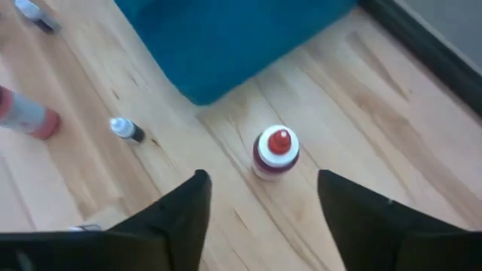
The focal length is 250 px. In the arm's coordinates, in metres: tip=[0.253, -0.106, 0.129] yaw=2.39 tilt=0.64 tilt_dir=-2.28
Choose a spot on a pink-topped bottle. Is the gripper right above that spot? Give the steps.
Pink-topped bottle: at (25, 117)
Going straight down, the gripper lands at: (256, 194)
Gap right in the picture ≈ -0.223 m
Gap up in the picture ≈ 0.071 m
Picture right, in the arm's axes = (cos(yaw), sin(yaw)) = (cos(2.39), sin(2.39)) = (-0.731, 0.683)
Picture up, in the arm's axes = (-sin(yaw), cos(yaw)) = (-0.683, -0.731)
Move = gap right × picture right + gap up × picture up = -0.223 × (-0.731, 0.683) + 0.071 × (-0.683, -0.731) = (0.115, -0.204) m
Target = tip + move = (0.253, -0.106) + (0.115, -0.204) = (0.368, -0.310) m
Length of the move = √(0.115² + (-0.204)²) = 0.234 m
Lined up (within 0.02 m)? 0.234 ≥ 0.02, so no
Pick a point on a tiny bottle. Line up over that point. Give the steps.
Tiny bottle: at (124, 128)
Going straight down, the gripper lands at: (256, 194)
Gap right in the picture ≈ -0.126 m
Gap up in the picture ≈ 0.060 m
Picture right, in the arm's axes = (cos(yaw), sin(yaw)) = (cos(2.39), sin(2.39)) = (-0.731, 0.683)
Picture up, in the arm's axes = (-sin(yaw), cos(yaw)) = (-0.683, -0.731)
Move = gap right × picture right + gap up × picture up = -0.126 × (-0.731, 0.683) + 0.060 × (-0.683, -0.731) = (0.051, -0.130) m
Target = tip + move = (0.253, -0.106) + (0.051, -0.130) = (0.304, -0.236) m
Length of the move = √(0.051² + (-0.130)²) = 0.140 m
Already lined up (within 0.02 m)? 0.140 ≥ 0.02, so no
